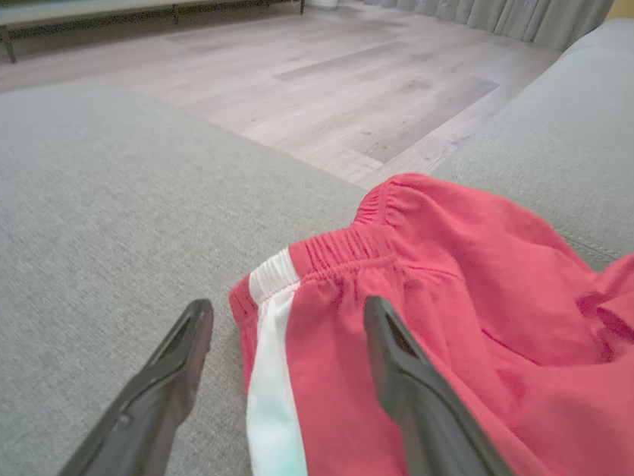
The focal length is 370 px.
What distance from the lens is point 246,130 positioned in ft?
4.004

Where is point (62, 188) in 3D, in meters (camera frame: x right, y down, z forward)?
(-0.168, -0.033, 0.236)

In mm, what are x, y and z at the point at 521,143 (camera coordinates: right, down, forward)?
(241, -111, 477)

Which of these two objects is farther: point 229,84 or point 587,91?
point 229,84

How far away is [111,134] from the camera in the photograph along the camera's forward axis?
1.041 feet

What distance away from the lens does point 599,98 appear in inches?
25.12

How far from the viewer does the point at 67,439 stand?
11.7 centimetres

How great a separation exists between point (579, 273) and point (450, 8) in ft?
11.830

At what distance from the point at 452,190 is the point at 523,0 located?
11.350 ft

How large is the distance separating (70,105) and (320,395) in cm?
40.0

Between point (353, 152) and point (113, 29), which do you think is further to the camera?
point (113, 29)

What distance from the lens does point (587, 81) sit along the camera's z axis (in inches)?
29.13

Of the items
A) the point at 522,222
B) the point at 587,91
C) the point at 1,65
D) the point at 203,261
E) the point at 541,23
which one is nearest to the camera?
the point at 203,261

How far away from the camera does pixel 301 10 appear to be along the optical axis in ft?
8.955

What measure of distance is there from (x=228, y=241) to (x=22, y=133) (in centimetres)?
23.0

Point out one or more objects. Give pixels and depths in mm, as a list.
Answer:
- elastic waistband [349, 246]: 153 mm

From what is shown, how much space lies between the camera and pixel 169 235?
8.32 inches

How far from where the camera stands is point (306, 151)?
115.6 centimetres
